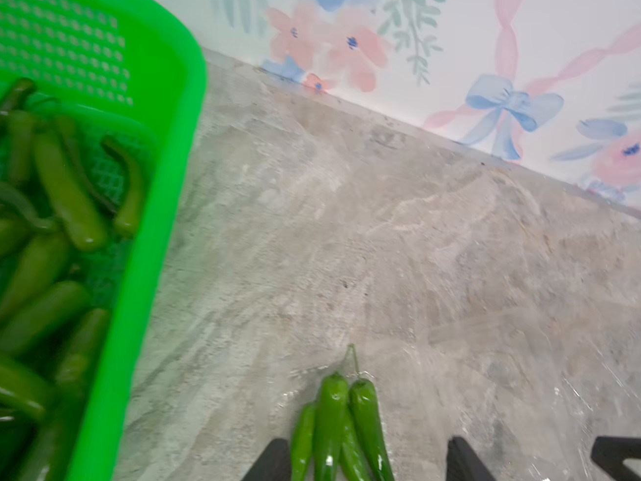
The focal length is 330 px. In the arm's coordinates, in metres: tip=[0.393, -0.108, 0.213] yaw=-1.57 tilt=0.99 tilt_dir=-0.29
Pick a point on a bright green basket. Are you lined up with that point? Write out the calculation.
Bright green basket: pixel (47, 21)
Going straight down, the gripper lands at: (268, 442)
Error right in the picture ≈ -0.202 m
Error up in the picture ≈ 0.256 m
Picture right, in the arm's axes = (cos(yaw), sin(yaw)) = (cos(-1.57), sin(-1.57)) = (0.001, -1.000)
Picture up, in the arm's axes = (-sin(yaw), cos(yaw)) = (1.000, 0.001)
Move = error right * picture right + error up * picture up = -0.202 * (0.001, -1.000) + 0.256 * (1.000, 0.001) = (0.256, 0.202) m
Goal = tip + move = (0.393, -0.108) + (0.256, 0.202) = (0.649, 0.094) m
Distance to move = sqrt(0.256^2 + 0.202^2) = 0.326 m
Lined up (within 0.02 m)? 0.326 >= 0.02, so no
